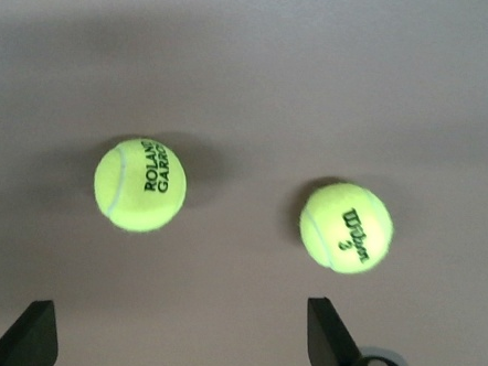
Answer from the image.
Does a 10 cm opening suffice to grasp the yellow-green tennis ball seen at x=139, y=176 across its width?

Yes

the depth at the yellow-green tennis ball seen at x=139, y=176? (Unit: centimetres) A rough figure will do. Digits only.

29

